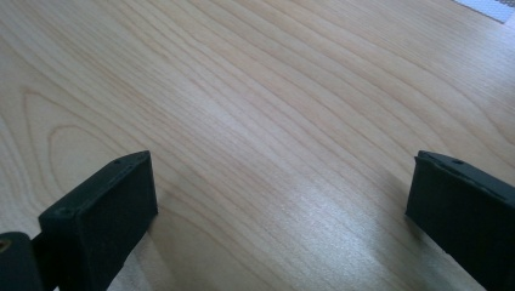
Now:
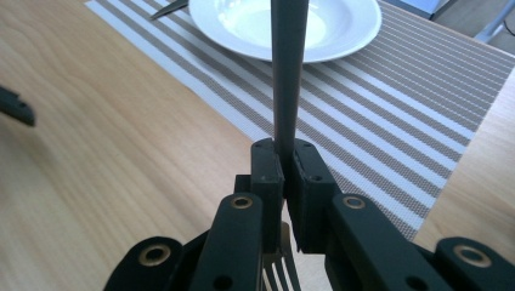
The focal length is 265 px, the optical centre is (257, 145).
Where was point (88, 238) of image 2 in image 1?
[107, 14]
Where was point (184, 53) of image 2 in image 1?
out of view
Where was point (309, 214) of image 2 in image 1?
on the gripper
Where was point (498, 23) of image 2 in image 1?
out of view
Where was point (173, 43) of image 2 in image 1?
out of view
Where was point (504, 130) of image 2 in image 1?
out of view
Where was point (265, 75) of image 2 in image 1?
out of view
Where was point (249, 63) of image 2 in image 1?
out of view
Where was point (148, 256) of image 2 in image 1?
on the gripper
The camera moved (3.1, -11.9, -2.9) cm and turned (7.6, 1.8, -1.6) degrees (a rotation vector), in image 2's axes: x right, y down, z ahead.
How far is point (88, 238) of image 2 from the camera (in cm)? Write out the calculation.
Same point in image 1: (107, 14)
Lens distortion: small
Corrected for the turn = (107, 14) rotated by (-7.6, -1.8, 1.6) degrees = (108, 49)
Disparity in y = 49 - 238 = -189 px
Pixels from centre = 49 - 145 = -96 px
Depth = (focal length * move down - pixels from centre * move ahead) / disparity = (265 * (-11.9) - (-96) * (-2.9)) / (-189) = (-3153.5 - 278.4) / (-189) = -3431.9 / (-189) = 18.2 cm
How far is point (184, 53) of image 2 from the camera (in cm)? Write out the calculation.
Same point in image 1: out of view, so can't triangulate
Estimated depth ~ 29.2 cm
